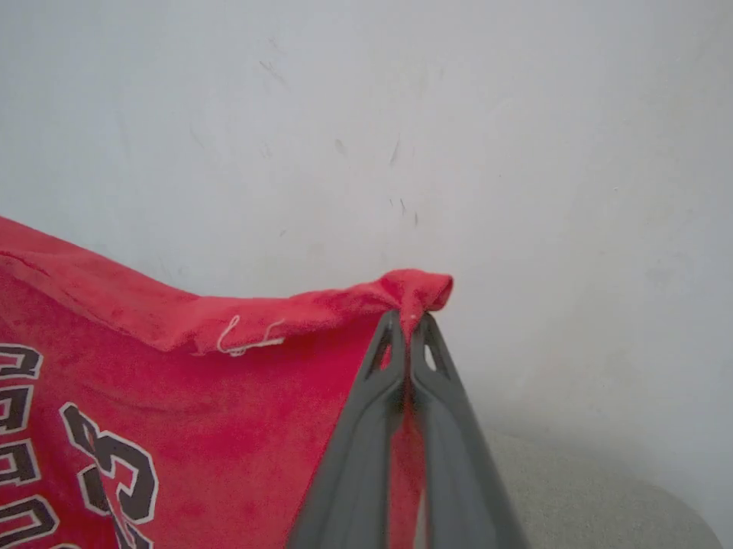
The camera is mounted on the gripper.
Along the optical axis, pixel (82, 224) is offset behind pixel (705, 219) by 0.395 meters.
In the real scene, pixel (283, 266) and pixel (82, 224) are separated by 0.411 meters, point to point.
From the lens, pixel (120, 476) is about 0.216 meters away.
